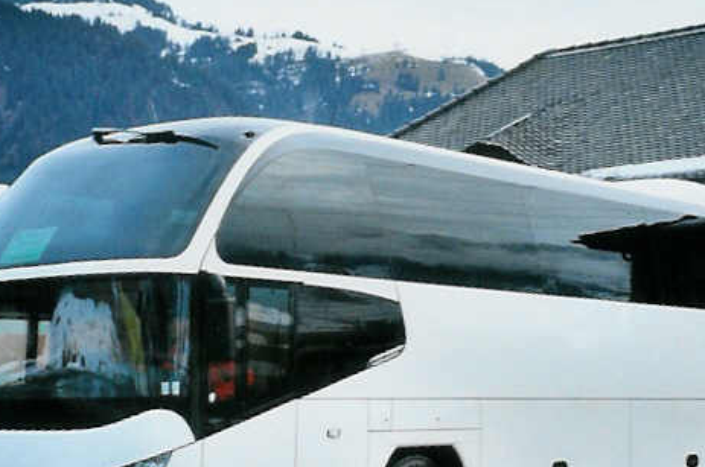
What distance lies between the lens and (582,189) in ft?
42.0

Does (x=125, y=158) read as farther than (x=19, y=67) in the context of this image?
No

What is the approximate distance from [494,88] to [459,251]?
69.4 feet

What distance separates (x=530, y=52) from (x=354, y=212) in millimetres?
23542

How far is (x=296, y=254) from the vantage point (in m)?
9.81

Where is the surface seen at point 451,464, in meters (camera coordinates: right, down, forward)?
(0.68, 1.58, 10.97)

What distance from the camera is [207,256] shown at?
9.17m

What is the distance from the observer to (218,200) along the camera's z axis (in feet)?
30.8

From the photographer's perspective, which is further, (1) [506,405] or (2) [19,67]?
(2) [19,67]

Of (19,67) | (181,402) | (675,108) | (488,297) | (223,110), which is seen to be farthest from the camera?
(223,110)

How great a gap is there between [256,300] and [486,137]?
18.7 m

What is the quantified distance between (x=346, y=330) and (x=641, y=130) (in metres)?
15.8

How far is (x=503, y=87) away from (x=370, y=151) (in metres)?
21.3

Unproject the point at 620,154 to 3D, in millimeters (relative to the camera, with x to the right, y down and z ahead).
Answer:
(4006, -1183, 24048)

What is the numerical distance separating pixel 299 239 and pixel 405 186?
4.14 feet

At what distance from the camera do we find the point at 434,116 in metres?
31.3

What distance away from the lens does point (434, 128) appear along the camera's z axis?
3029 centimetres

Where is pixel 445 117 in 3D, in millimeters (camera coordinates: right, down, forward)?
(1782, -2220, 30859)

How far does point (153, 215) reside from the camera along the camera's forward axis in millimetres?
9414

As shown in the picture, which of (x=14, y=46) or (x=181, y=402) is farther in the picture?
(x=14, y=46)

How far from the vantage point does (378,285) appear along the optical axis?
1034cm

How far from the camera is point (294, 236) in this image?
9.84 metres

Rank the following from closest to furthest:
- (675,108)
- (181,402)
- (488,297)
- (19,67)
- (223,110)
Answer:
1. (181,402)
2. (488,297)
3. (675,108)
4. (19,67)
5. (223,110)
